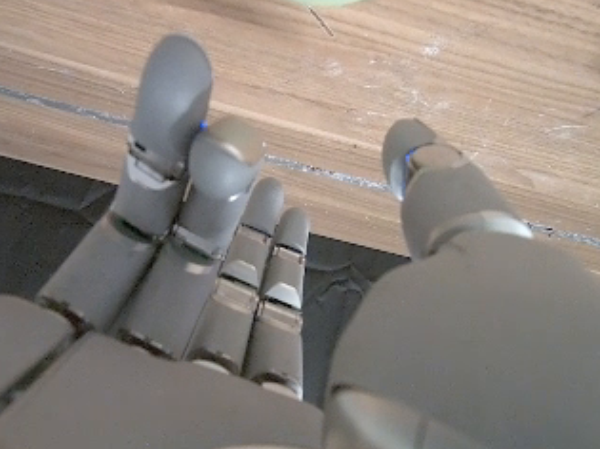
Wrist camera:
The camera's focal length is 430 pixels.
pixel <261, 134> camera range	35.3 cm.
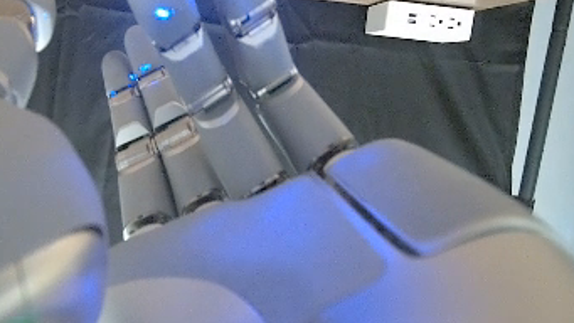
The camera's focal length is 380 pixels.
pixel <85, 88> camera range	56.0 cm.
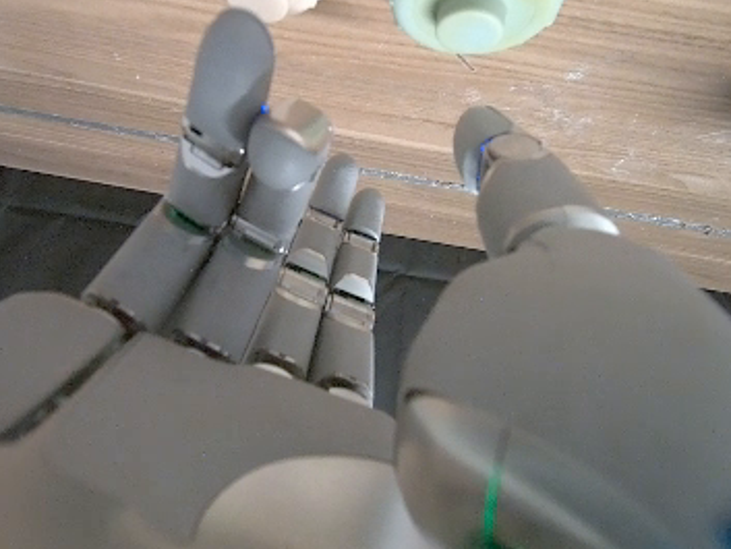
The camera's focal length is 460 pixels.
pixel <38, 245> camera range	61.8 cm.
